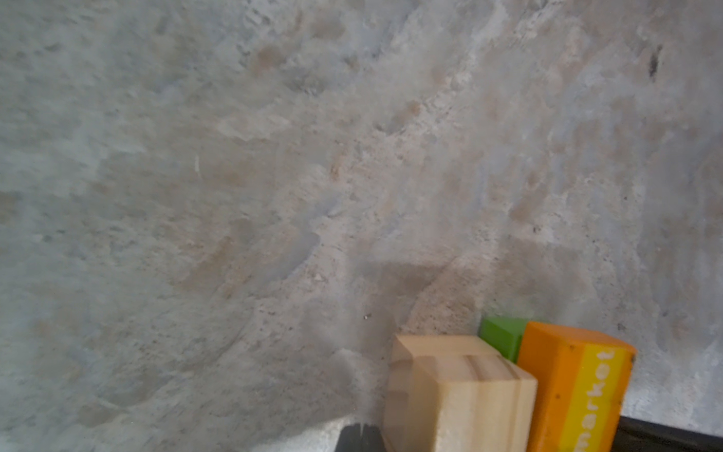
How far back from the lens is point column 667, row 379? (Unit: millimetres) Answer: About 151 mm.
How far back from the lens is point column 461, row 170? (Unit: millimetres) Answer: About 109 mm.
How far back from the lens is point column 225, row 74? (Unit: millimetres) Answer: About 86 mm.
